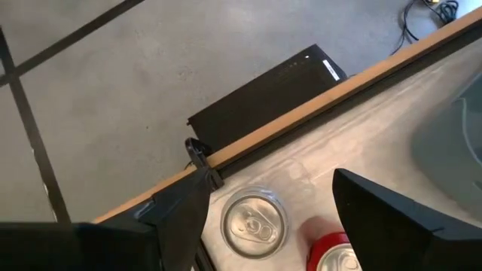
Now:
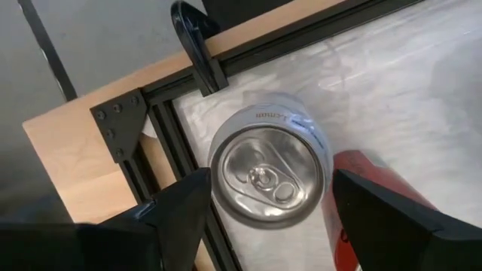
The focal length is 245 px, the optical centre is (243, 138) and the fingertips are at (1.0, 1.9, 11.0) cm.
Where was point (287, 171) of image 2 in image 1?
[265, 220]
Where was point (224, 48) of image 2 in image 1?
[219, 161]
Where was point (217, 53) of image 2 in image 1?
[214, 165]
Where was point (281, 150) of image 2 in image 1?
[261, 210]
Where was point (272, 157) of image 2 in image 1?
[256, 213]
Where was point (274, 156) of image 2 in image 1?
[257, 213]
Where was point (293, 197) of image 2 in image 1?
[272, 236]
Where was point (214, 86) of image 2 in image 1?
[214, 185]
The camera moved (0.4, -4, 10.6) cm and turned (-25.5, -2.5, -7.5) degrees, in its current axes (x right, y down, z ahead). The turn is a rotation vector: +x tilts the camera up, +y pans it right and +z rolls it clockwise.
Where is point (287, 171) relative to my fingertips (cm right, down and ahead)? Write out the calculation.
In image 1: (265, 220)
Lens distortion: small
Without the rotation = (265, 220) rotated by (25.5, 2.5, 7.5) degrees = (271, 111)
Shift in y = 111 - 171 = -60 px
Pixels from centre = 111 - 138 = -27 px
Depth = (focal length × move down - pixels from centre × move ahead) / shift = (245 × (-4) - (-27) × 10.6) / (-60) = (-980 - (-286.2)) / (-60) = -693.8 / (-60) = 11.6 cm
Right of the camera = (x - centre x) × depth / focal length = (287 - 243) × 11.6 / 245 = 2.1 cm
Down from the camera = (y - centre y) × depth / focal length = (171 - 138) × 11.6 / 245 = 1.6 cm
Offset = (right, down, depth) - fingertips = (2.1, 1.6, 11.6) - (1.0, 1.9, 11.0) = (1.1, -0.3, 0.6) cm
Between the fingers? maybe
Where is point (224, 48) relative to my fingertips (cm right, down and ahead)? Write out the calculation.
In image 1: (219, 161)
Lens distortion: small
Without the rotation = (219, 161) rotated by (25.5, 2.5, 7.5) degrees = (233, 46)
Shift in x = 233 - 224 = 9 px, too small to triangulate
Depth ≈ 22.1 cm
Right of the camera = (x - centre x) × depth / focal length = (224 - 243) × 22.1 / 245 = -1.7 cm
Down from the camera = (y - centre y) × depth / focal length = (48 - 138) × 22.1 / 245 = -8.1 cm
Offset = (right, down, depth) - fingertips = (-1.7, -8.1, 22.1) - (1.0, 1.9, 11.0) = (-2.7, -10.0, 11.1) cm
Between the fingers? no
